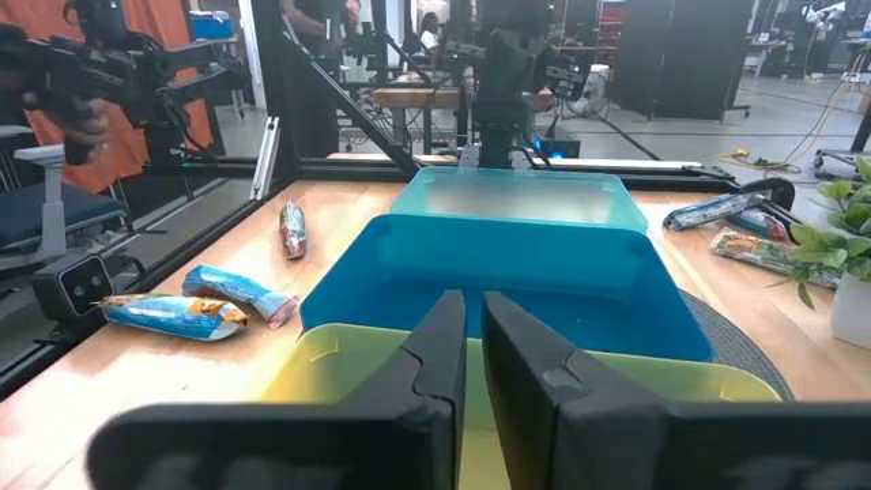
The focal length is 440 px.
If you guide a person sharing the camera's view toward the potted plant by clock directions, with 12 straight ahead, is it closer to 9 o'clock or 3 o'clock?
Options: 9 o'clock | 3 o'clock
3 o'clock
Hit the potted plant sideways toward the nearest side edge of the frame. Which way is that, right or left?
Options: left | right
right
